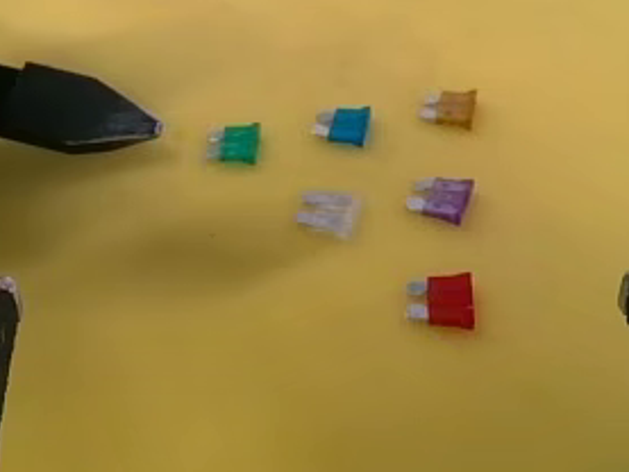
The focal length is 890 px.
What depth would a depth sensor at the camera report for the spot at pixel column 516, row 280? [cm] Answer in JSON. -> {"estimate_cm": 26.7}
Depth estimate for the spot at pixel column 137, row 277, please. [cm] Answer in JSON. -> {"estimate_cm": 26.3}
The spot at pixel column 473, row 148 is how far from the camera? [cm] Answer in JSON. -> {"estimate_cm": 31.1}
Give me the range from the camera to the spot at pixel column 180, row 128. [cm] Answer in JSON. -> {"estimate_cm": 31.6}
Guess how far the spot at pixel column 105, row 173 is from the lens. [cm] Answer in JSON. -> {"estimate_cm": 29.8}
